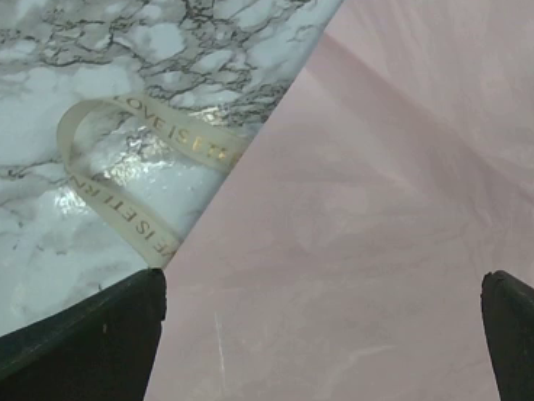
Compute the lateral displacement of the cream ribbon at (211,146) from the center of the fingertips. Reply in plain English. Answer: With respect to the gripper tips, the lateral displacement of the cream ribbon at (211,146) is 7.7 centimetres left.
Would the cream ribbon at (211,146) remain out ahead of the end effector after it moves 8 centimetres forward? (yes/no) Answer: Yes
